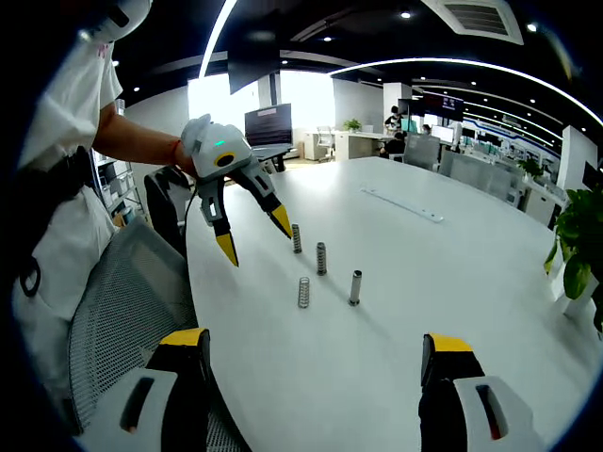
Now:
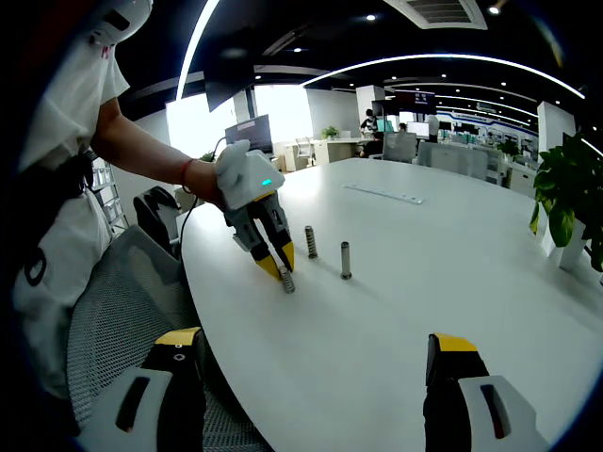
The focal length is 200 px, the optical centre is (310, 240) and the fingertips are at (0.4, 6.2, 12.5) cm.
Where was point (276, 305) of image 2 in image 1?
[279, 319]
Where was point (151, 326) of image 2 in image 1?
[153, 326]
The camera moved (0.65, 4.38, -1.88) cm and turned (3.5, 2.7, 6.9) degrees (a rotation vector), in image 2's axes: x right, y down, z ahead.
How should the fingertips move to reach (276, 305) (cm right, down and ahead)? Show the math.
Same point in image 1: (279, 319)
Lens distortion: too large to triangulate
Depth: about 26.1 cm
Right of the camera: about -4.7 cm
Down from the camera: about 9.0 cm
From the fingertips = (right, down, depth) - fingertips = (-4.7, 9.0, 26.1) - (0.4, 6.2, 12.5) = (-5.1, 2.8, 13.6) cm
Between the fingers? no
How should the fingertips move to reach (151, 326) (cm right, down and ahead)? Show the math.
Same point in image 1: (153, 326)
Lens distortion: too large to triangulate
Depth: about 18.2 cm
Right of the camera: about -21.0 cm
Down from the camera: about 11.3 cm
From the fingertips = (right, down, depth) - fingertips = (-21.0, 11.3, 18.2) - (0.4, 6.2, 12.5) = (-21.4, 5.1, 5.7) cm
Between the fingers? no
